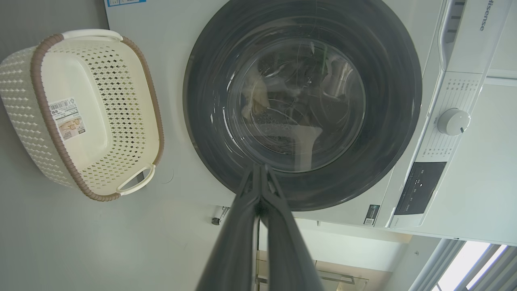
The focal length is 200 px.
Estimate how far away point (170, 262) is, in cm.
86.3
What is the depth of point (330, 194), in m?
0.452
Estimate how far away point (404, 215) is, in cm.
45.5
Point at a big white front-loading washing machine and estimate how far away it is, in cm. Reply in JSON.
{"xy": [324, 88], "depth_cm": 42.0}
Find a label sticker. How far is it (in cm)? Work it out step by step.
Location: (67, 117)
Edges: (60, 100), (75, 136)
Span in the image = √((75 - 60)² + (136 - 100)²) = 39 px
Actual span ≈ 7.9 cm
Distance from the camera = focal length · actual span / span in the image = 200 · 7.9 / 39 = 40.5 cm
